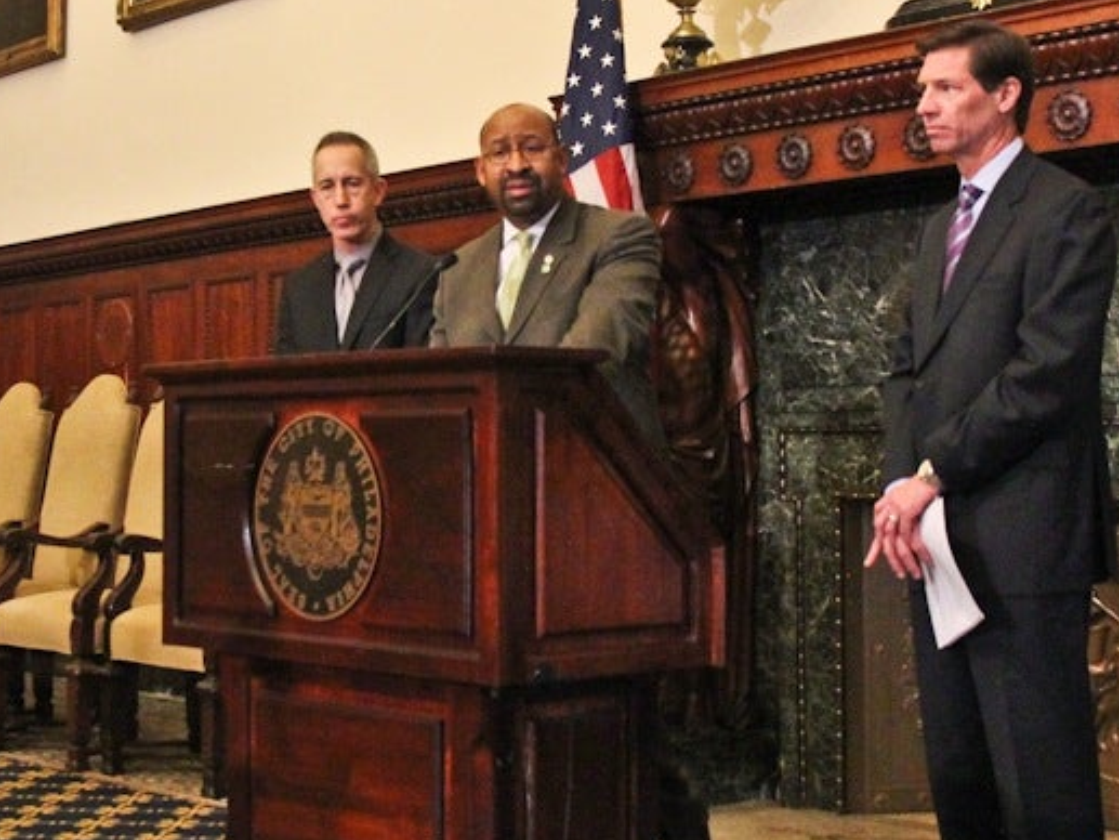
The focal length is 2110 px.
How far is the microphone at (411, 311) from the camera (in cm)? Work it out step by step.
Edge pixels: (454, 255), (391, 349)
Real span across the line of sight ≈ 23.5 cm
Span in the image = √((454 − 391)² + (349 − 255)²) = 113 px
Depth = focal length × real span ÷ span in the image = 2110 × 23.5 ÷ 113 = 438.8 cm
